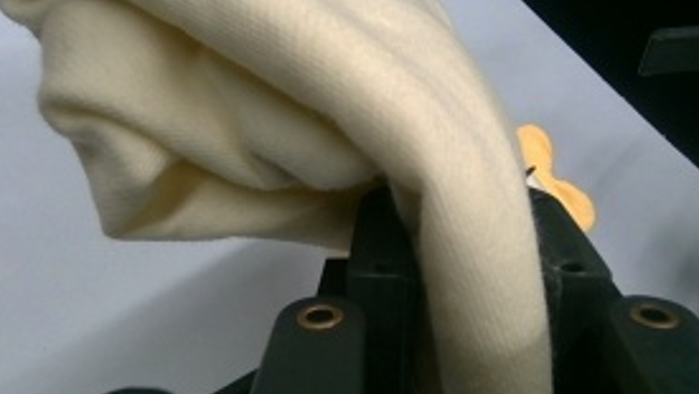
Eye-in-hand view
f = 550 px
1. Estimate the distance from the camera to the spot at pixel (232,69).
8.3 centimeters
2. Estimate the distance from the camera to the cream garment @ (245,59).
7.6 centimeters
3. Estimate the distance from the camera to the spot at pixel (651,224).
38.8 centimeters
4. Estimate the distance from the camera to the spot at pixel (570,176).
38.6 centimeters
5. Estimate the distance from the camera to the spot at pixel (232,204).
10.0 centimeters
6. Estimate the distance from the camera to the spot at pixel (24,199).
24.1 centimeters
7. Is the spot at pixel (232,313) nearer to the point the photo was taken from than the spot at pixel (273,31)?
nope
